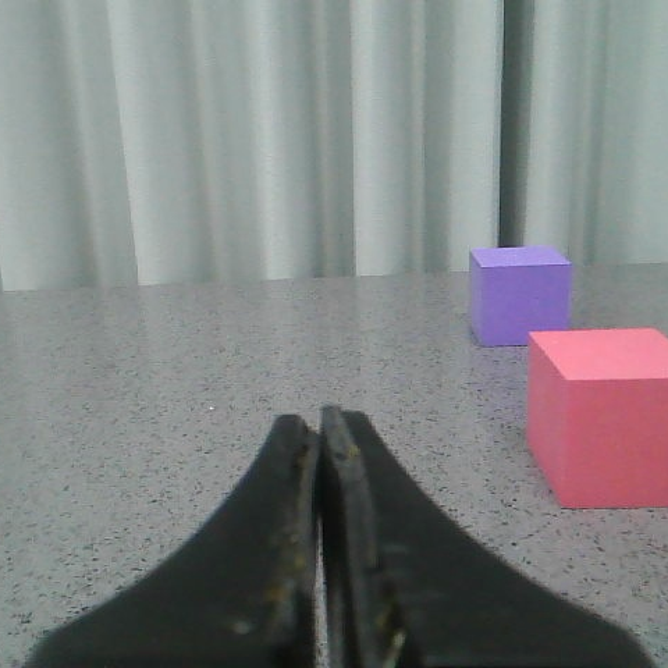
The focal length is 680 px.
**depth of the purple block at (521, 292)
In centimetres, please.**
47.8

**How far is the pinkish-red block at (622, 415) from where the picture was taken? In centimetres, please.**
28.4

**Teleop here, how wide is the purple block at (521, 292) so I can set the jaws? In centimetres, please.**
6.8

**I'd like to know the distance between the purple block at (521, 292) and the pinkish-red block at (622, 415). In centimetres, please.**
20.1

